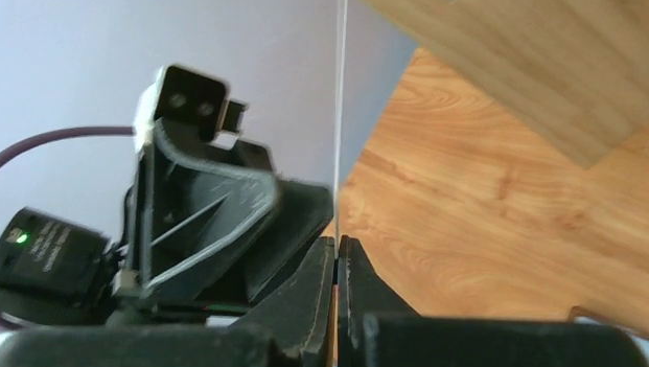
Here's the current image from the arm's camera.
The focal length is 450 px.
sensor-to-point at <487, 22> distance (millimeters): 295
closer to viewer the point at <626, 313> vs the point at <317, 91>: point at <626, 313>
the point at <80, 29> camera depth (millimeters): 615
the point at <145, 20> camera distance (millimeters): 638
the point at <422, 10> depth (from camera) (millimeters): 287
